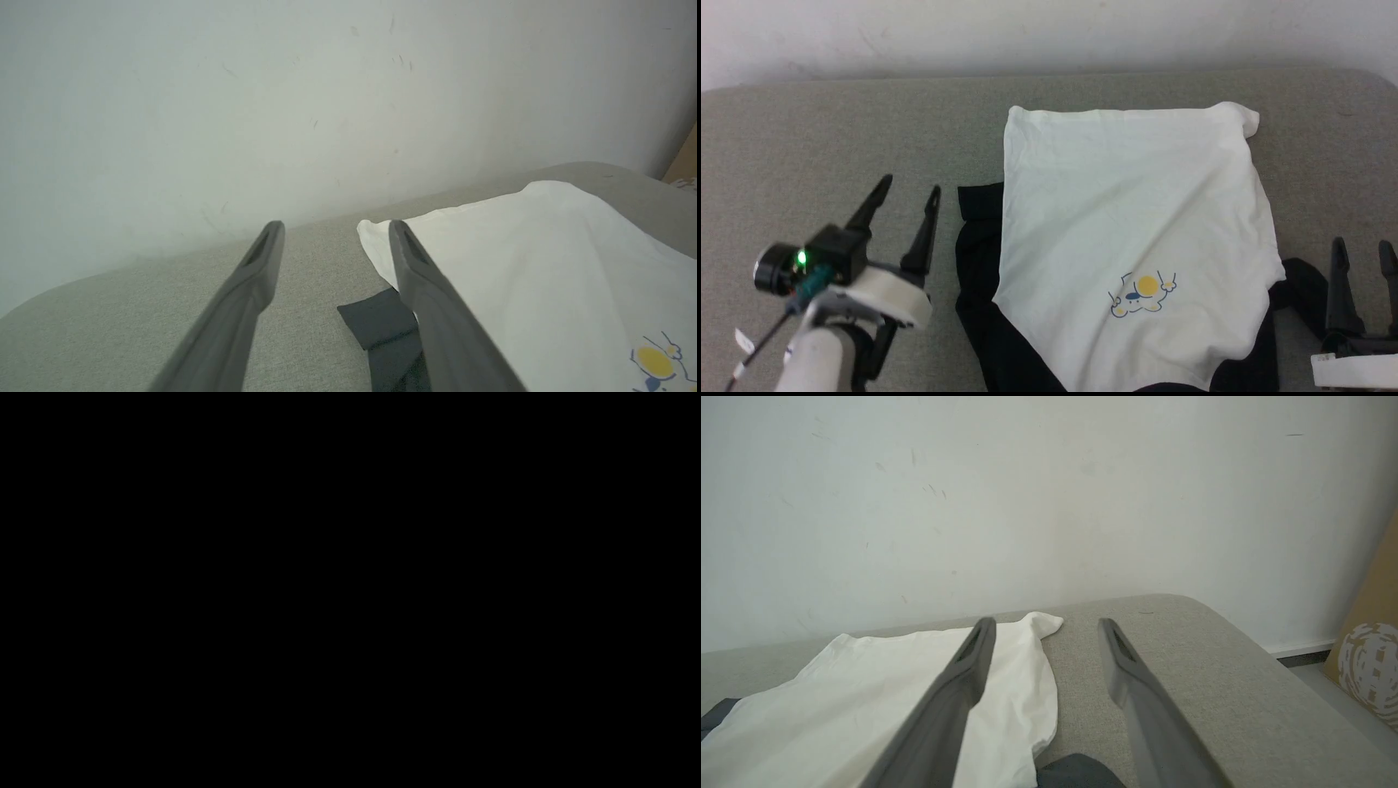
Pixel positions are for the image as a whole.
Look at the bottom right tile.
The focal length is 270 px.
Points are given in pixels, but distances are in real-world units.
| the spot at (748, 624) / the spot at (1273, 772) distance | 97.5 centimetres. |
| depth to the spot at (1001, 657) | 32.4 centimetres. |
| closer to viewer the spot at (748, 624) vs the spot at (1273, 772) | The spot at (1273, 772). |
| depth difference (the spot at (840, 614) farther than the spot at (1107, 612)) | 17.7 centimetres. |
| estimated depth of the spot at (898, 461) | 45.3 centimetres. |
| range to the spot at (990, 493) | 48.6 centimetres. |
